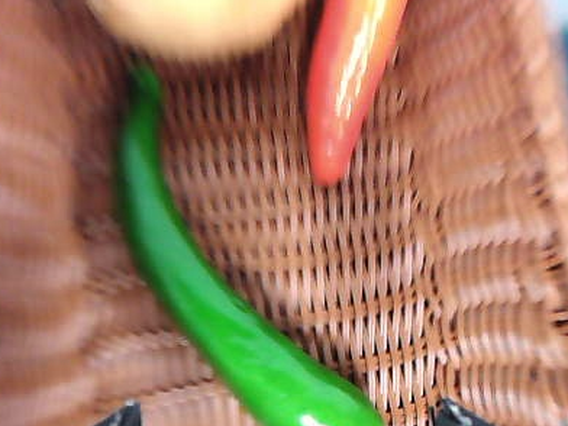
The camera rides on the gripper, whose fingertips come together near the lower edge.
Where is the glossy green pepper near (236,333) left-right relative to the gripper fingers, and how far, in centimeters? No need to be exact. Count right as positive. -2
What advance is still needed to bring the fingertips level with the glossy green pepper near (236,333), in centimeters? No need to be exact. 8
